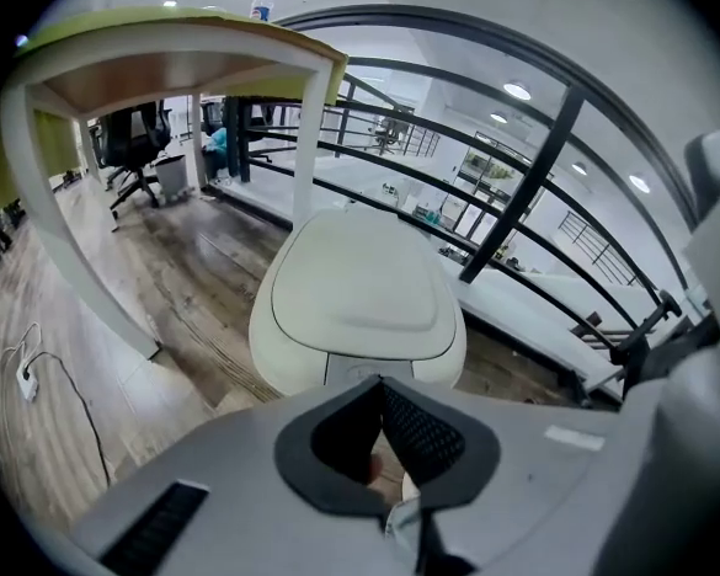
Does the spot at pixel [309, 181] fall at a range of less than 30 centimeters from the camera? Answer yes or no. no
